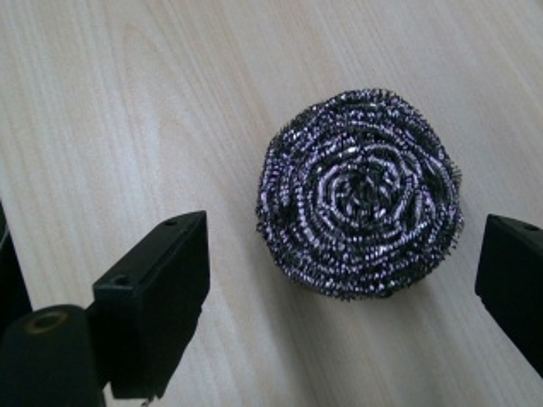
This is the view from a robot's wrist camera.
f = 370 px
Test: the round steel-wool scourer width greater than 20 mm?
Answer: Yes.
